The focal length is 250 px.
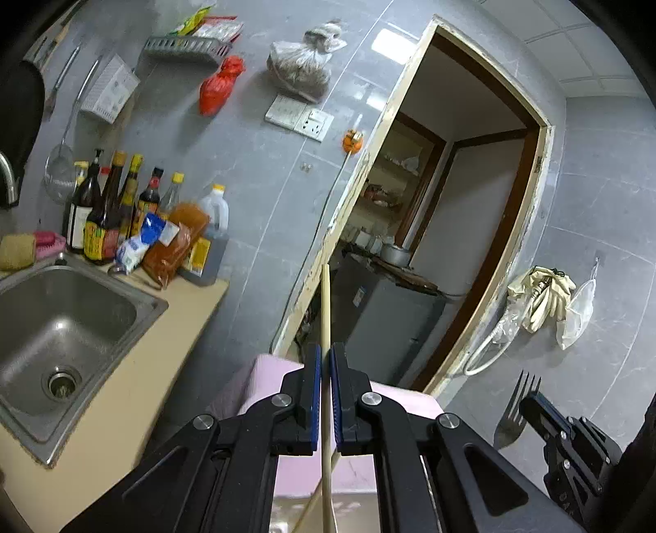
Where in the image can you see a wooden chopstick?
(325,312)

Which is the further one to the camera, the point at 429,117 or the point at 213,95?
the point at 429,117

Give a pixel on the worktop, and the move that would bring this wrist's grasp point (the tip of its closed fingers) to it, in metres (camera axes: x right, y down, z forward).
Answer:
(135, 386), offset (-0.255, 0.101, 0.121)

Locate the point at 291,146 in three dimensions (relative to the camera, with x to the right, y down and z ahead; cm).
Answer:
(-8.8, -37.5, 60.0)

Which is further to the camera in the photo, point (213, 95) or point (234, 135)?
point (234, 135)

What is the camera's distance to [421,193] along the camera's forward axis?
1890 mm

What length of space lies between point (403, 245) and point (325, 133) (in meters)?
1.568

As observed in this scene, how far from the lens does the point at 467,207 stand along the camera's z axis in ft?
4.595

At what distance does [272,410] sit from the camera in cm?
7.4

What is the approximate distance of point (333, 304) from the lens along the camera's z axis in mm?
1573

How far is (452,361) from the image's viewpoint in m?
0.958

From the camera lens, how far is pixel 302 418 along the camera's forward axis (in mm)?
73

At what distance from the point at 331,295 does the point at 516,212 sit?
1.183 metres

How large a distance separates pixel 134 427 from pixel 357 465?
1.009 feet

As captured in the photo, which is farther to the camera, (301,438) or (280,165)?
(280,165)

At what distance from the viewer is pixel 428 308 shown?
129.6cm

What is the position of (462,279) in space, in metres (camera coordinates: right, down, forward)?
(0.786, -0.034, 1.280)

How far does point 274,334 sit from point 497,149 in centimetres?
171.8

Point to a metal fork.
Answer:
(514, 402)

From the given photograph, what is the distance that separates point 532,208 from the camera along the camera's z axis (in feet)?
2.501
